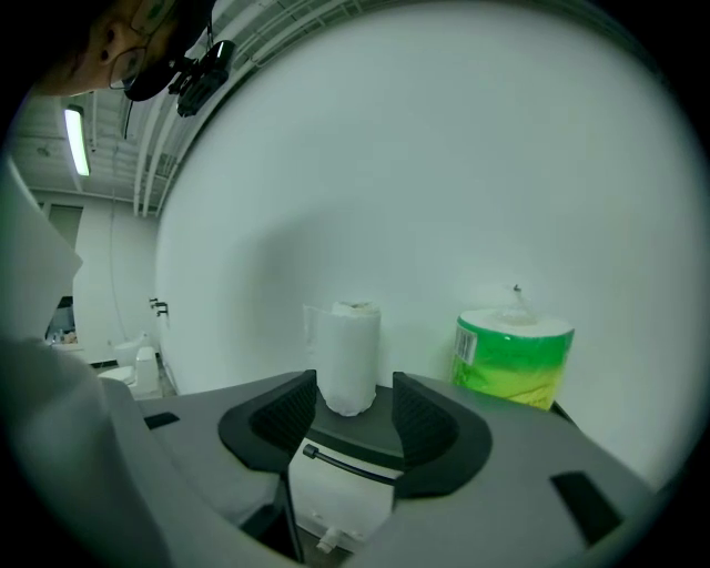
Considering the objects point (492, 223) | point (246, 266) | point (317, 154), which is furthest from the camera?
point (246, 266)

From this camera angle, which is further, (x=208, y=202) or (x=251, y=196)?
(x=208, y=202)

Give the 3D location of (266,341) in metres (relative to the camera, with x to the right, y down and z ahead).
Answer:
(-0.168, 0.105, 0.288)

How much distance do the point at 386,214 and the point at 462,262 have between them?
0.10m

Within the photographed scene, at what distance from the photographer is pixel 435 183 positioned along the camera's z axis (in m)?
0.16

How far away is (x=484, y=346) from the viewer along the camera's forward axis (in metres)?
0.09

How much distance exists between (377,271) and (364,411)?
0.502 feet

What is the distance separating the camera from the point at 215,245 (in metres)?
0.39

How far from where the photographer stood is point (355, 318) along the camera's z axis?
0.14 m

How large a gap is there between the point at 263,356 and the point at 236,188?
1.376ft

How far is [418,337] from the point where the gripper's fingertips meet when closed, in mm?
103

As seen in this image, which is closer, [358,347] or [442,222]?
[358,347]

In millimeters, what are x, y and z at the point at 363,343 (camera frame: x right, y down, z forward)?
(7, 50, 141)

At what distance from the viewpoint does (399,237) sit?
18.2cm

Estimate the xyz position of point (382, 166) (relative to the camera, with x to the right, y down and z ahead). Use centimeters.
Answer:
(3.4, -15.3, 18.8)

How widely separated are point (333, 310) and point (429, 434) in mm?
118

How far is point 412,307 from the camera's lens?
0.18 m

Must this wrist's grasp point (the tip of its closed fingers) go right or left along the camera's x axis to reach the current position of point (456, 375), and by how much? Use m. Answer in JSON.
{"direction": "right", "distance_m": 0.085}

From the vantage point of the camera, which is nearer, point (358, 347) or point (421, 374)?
point (358, 347)

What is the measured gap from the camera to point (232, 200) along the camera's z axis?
0.35 m

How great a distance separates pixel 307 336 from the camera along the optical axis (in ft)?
0.61

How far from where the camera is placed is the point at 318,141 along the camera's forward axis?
23.2 centimetres

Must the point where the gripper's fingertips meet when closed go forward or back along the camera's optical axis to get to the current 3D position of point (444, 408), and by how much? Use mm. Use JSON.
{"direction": "back", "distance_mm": 54}

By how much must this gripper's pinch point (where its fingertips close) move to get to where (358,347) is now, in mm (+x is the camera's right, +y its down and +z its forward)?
(10, 1, 34)

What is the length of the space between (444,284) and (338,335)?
11.8 cm

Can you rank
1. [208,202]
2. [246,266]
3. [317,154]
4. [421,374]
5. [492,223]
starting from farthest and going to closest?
[208,202] > [246,266] > [317,154] > [421,374] > [492,223]

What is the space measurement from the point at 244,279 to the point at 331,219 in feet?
0.77
